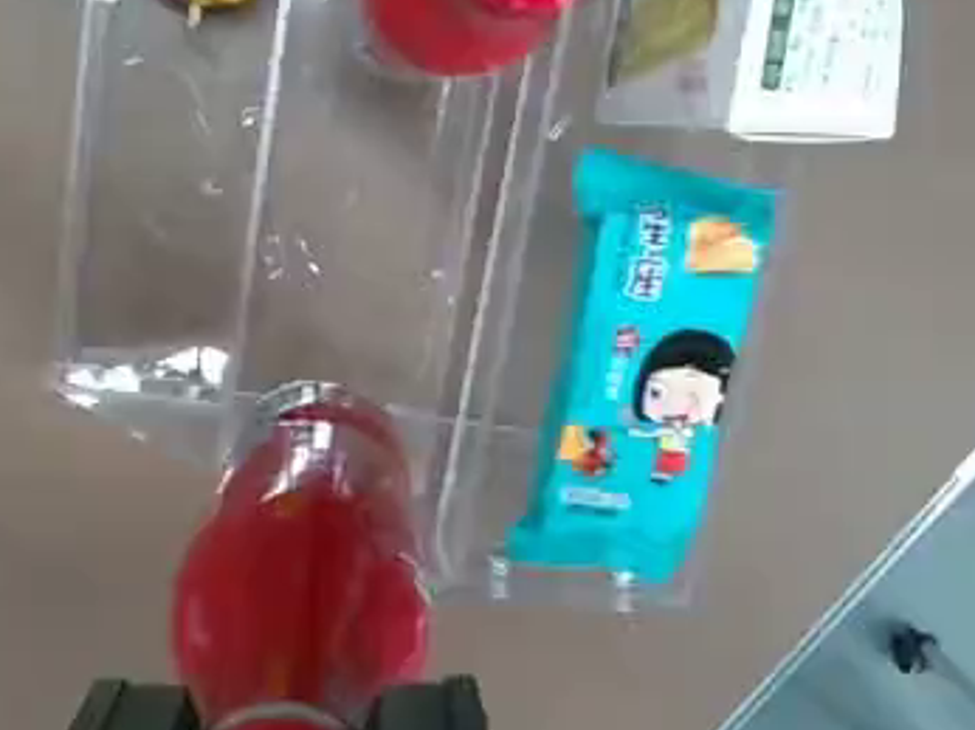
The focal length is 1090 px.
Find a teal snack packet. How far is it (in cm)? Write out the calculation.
Location: (674, 246)
Endpoints: (608, 570), (679, 173)
Size in the image = sqrt((679 - 608)^2 + (570 - 173)^2) = 403 px
Actual size: about 11.6 cm
Distance = focal length * actual size / size in the image = 1090 * 11.6 / 403 = 31.4 cm
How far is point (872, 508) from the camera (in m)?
0.530
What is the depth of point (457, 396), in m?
0.497
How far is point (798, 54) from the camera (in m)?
0.220
